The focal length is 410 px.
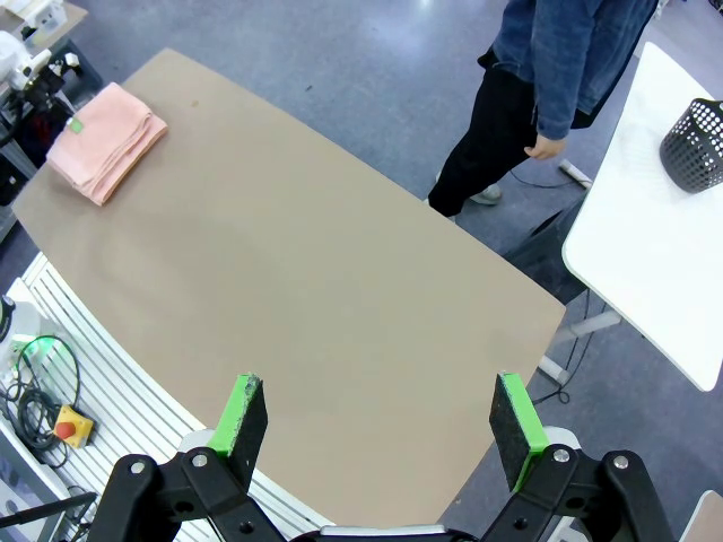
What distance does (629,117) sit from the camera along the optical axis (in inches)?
38.44

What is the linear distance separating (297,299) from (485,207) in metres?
1.37

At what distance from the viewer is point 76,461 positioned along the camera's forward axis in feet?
2.42

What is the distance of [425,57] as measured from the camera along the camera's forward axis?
2.10 meters

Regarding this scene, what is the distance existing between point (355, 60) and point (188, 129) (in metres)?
1.53

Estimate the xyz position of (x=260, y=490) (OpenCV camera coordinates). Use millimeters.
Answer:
(-215, 444, 760)

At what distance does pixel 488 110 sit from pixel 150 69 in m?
0.90

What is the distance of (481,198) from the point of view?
72.63 inches

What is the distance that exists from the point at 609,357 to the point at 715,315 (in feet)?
3.00

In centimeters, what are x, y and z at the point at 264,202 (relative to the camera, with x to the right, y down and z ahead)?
(-19.6, -15.2, 79.2)

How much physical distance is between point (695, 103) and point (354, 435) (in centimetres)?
120.3

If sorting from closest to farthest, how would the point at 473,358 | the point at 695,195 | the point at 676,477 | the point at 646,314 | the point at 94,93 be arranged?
1. the point at 473,358
2. the point at 646,314
3. the point at 695,195
4. the point at 676,477
5. the point at 94,93

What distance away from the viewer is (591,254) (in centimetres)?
82.3

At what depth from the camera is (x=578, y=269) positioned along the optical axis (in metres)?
0.81

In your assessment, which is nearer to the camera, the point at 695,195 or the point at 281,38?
the point at 695,195

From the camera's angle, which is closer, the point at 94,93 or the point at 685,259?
the point at 685,259

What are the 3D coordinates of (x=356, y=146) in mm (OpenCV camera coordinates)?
(-31, -628, 1868)

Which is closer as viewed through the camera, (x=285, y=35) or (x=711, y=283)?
(x=711, y=283)

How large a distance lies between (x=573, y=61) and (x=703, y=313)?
735 mm

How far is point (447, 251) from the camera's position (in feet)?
2.60

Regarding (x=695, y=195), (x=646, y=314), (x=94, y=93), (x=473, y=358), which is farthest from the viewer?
(x=94, y=93)

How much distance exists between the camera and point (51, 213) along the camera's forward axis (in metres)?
0.75

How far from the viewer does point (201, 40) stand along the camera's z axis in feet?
6.69
